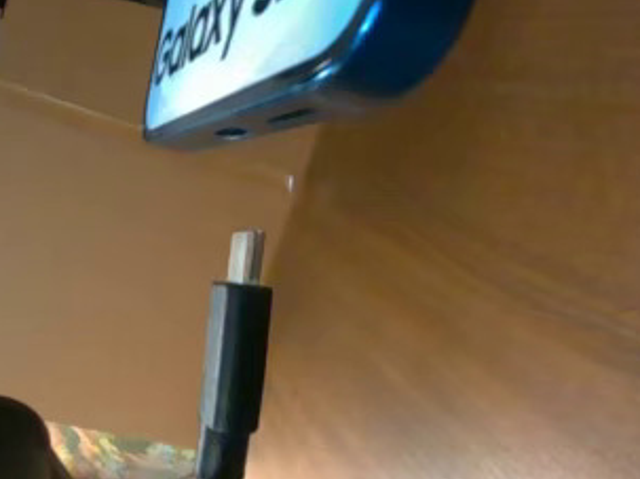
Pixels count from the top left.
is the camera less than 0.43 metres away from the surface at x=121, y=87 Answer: No.
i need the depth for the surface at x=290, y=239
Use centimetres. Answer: 87.1 centimetres.
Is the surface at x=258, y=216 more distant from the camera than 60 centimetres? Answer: Yes.
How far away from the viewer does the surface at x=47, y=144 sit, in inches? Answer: 30.2 inches.
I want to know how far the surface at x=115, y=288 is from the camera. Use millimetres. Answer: 830 millimetres.
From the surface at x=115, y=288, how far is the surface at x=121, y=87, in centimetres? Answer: 24.3 centimetres.
